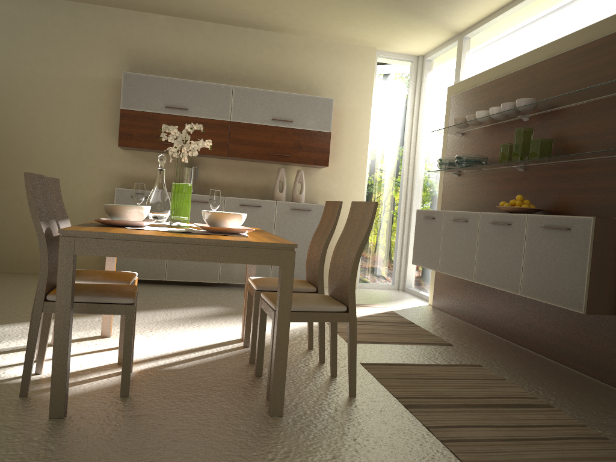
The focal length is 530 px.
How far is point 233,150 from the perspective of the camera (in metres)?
5.92

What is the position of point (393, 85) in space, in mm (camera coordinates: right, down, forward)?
(1077, -1846, 6752)

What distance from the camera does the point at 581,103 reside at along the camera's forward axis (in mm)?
3709

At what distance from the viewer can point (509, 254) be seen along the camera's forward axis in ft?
12.7

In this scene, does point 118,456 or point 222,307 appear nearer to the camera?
point 118,456

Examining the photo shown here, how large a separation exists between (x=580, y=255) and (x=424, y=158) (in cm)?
356

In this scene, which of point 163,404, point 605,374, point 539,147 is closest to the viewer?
point 163,404

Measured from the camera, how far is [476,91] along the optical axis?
5.14 metres

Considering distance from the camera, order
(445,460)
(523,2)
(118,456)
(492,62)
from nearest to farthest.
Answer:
(118,456) < (445,460) < (523,2) < (492,62)

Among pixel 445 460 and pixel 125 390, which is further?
pixel 125 390

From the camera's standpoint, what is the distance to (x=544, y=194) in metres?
4.05

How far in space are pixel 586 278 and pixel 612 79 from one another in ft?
4.47

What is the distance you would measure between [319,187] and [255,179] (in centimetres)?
78

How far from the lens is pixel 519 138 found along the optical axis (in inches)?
160

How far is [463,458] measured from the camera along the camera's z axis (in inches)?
84.3

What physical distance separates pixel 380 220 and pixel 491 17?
2.67 meters

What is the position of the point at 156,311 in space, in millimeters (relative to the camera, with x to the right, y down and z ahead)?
(-1271, 672, 4465)

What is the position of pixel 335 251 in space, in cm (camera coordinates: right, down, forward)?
(16, 12, 303)

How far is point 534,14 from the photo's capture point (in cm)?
459

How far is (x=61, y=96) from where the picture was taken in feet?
19.1

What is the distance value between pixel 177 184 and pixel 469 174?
3.16 metres

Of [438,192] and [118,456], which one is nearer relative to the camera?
[118,456]

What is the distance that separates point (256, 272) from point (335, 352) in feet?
10.1
